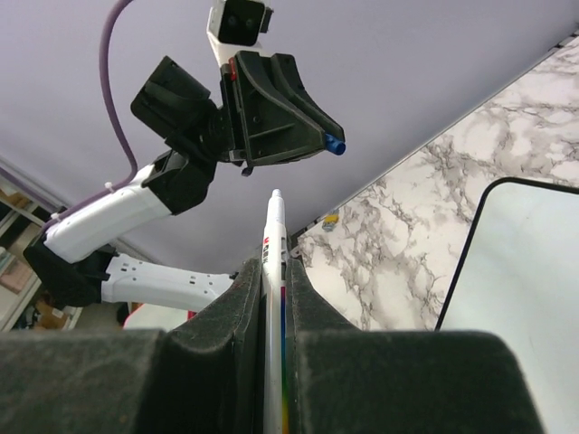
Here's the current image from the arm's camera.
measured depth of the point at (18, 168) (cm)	71.1
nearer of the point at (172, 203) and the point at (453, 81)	point at (172, 203)
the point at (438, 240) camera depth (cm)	57.3
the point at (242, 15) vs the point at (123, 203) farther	point at (123, 203)
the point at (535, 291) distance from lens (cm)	30.7
